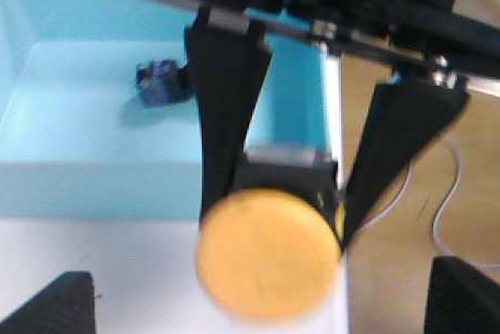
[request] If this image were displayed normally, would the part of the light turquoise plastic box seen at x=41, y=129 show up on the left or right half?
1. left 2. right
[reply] 1
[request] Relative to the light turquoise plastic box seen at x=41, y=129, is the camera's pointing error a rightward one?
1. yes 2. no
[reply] 1
